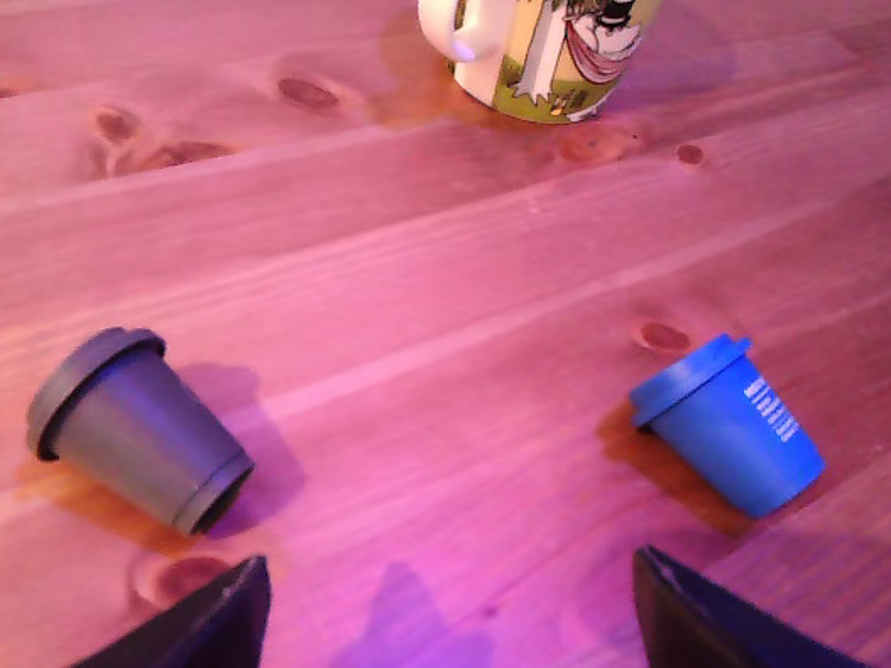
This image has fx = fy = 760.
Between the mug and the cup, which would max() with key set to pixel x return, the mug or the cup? The cup
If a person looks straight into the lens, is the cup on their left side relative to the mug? Yes
